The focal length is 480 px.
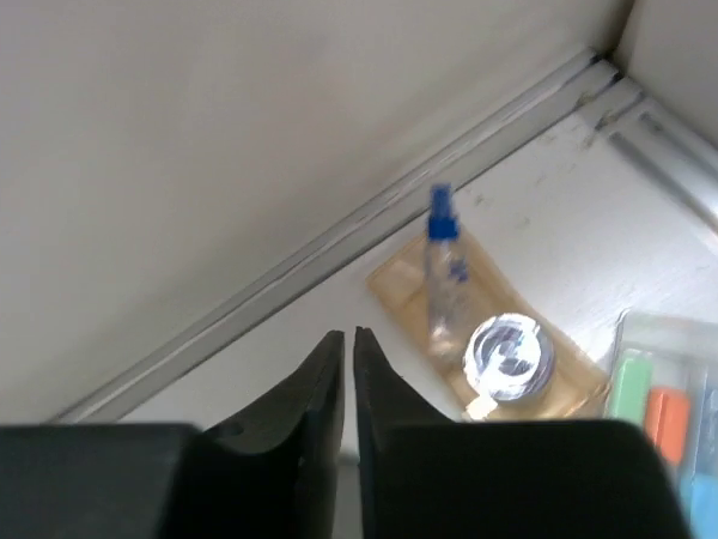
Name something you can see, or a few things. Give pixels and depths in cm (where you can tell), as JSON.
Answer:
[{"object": "clear roll", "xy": [506, 356]}, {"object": "tan bin", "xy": [395, 292], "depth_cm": 40.5}, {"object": "clear spray bottle", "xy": [440, 268]}]

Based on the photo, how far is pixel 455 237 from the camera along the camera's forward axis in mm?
328

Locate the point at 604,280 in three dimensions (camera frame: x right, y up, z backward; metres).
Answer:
(0.185, -0.009, -0.351)

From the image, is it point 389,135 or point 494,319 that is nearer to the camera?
point 494,319

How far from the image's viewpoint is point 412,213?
437mm

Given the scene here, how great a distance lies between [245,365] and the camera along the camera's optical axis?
43.1 cm

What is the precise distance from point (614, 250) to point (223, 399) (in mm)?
351

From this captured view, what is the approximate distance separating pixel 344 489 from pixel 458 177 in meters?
0.28

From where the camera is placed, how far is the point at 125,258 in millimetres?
357

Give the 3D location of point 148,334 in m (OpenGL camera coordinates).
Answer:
(-0.204, -0.063, -0.459)

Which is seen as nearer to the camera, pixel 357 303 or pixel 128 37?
pixel 128 37

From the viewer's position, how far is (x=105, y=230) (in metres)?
0.33

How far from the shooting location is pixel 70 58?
0.747 feet

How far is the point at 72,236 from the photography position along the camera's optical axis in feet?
1.04

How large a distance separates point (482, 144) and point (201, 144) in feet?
0.85

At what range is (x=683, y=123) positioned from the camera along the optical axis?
396 millimetres

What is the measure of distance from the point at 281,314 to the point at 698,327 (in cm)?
32.8

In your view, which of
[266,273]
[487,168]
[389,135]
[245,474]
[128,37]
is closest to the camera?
[245,474]
